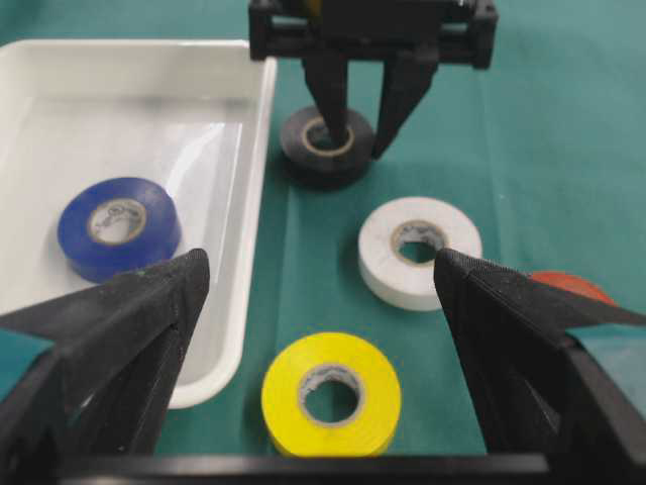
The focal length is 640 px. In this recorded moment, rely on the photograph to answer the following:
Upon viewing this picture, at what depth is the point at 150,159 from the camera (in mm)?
478

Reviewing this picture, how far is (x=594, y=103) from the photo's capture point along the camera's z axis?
50.6 centimetres

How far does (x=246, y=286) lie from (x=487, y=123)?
0.804 feet

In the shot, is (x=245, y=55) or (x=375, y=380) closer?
(x=375, y=380)

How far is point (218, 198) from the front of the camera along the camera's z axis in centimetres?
45.5

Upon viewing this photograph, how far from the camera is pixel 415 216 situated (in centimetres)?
41.9

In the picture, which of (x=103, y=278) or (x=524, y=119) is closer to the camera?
(x=103, y=278)

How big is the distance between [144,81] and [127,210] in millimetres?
133

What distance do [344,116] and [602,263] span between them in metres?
0.192

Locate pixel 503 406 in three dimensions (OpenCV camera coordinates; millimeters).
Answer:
(38, 34, 129)

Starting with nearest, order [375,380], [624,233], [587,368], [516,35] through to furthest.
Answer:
[587,368]
[375,380]
[624,233]
[516,35]

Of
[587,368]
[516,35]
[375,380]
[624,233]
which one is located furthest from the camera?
[516,35]

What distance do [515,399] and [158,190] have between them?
33.8 centimetres

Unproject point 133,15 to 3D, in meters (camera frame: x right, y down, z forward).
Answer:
(-0.165, -0.204, 0.591)

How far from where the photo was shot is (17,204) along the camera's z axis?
17.86 inches

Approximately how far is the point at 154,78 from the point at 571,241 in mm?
333

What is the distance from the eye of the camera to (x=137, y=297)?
0.119 m

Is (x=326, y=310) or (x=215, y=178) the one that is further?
(x=215, y=178)

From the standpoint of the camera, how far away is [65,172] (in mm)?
472

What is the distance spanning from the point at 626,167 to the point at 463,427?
0.241 metres

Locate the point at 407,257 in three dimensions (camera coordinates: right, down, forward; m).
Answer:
(0.062, 0.013, 0.420)

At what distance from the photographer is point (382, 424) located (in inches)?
13.19

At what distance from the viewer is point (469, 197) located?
17.75 inches
